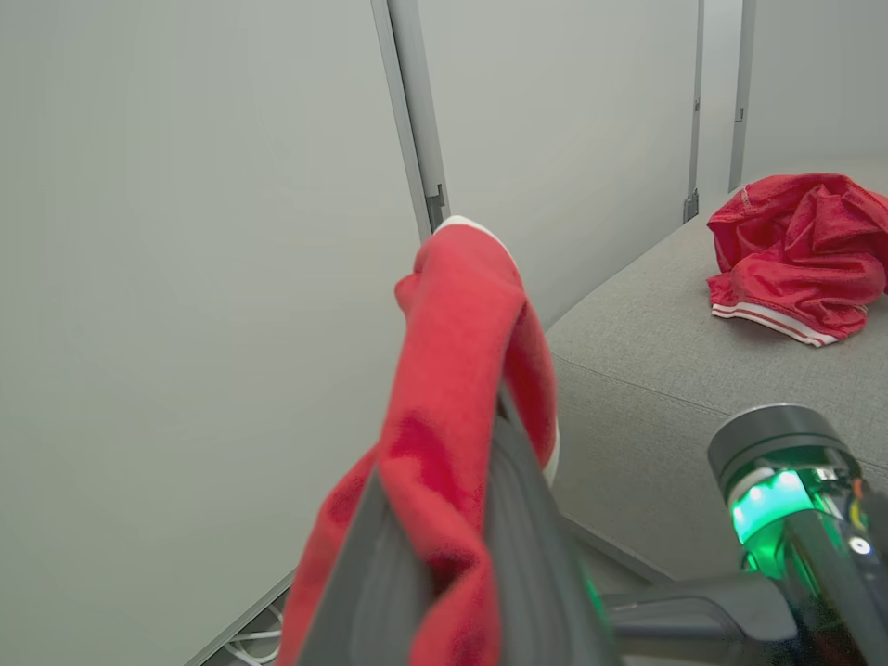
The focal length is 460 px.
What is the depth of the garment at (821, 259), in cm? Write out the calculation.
True span ≈ 15.7 cm
Edge pixels: (797, 338), (847, 177)
Span in the image = √((847 - 797)² + (338 - 177)²) = 169 px
Distance from the camera = focal length × true span / span in the image = 460 × 15.7 / 169 = 42.7 cm
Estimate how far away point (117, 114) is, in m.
0.396
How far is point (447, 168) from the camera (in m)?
0.706
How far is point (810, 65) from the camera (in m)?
1.065
